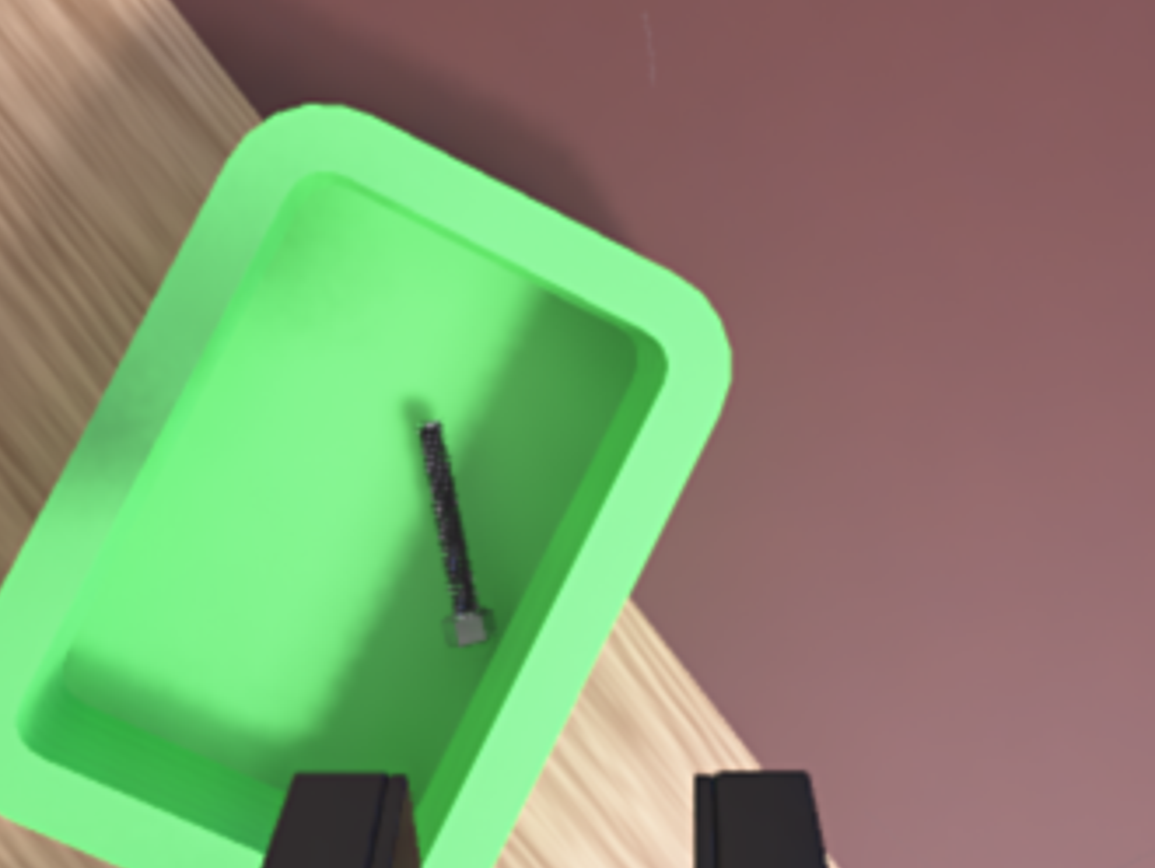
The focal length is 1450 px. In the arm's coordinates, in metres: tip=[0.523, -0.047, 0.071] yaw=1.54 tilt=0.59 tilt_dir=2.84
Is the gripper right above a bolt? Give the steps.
Bolt: at (453, 544)
Spot straight below the gripper: (496, 637)
Gap right in the image: about -0.006 m
Gap up in the image: about 0.014 m
Image right, in the arm's axes = (cos(yaw), sin(yaw)) = (cos(1.54), sin(1.54)) = (0.031, 1.000)
Image up, in the arm's axes = (-sin(yaw), cos(yaw)) = (-1.000, 0.031)
Move = gap right * image right + gap up * image up = -0.006 * (0.031, 1.000) + 0.014 * (-1.000, 0.031) = (-0.014, -0.006) m
Goal = tip + move = (0.523, -0.047) + (-0.014, -0.006) = (0.509, -0.053) m
Distance to move = sqrt((-0.014)^2 + (-0.006)^2) = 0.015 m
Lined up (within 0.02 m)? 0.015 < 0.02, so yes
